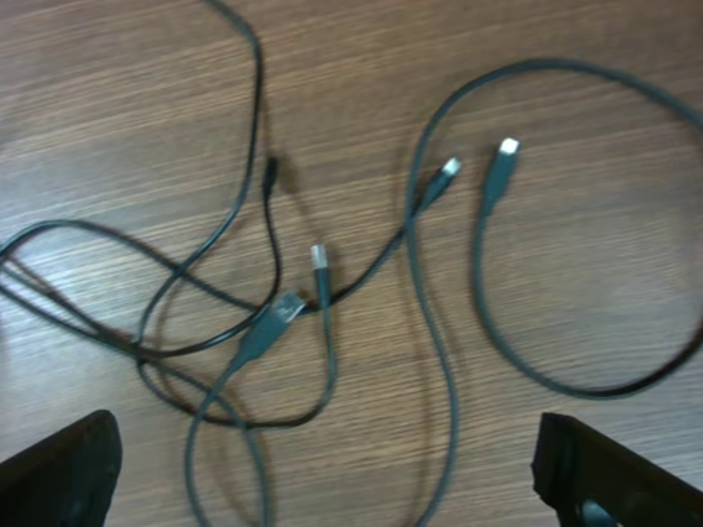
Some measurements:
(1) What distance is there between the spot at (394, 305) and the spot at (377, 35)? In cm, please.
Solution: 14.7 cm
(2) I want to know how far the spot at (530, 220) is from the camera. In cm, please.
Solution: 25.5 cm
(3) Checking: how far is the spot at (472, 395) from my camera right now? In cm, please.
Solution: 25.2 cm
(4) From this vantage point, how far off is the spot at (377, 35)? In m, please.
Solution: 0.259 m
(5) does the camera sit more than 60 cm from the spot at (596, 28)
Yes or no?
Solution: No
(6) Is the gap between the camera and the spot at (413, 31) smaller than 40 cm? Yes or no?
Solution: Yes
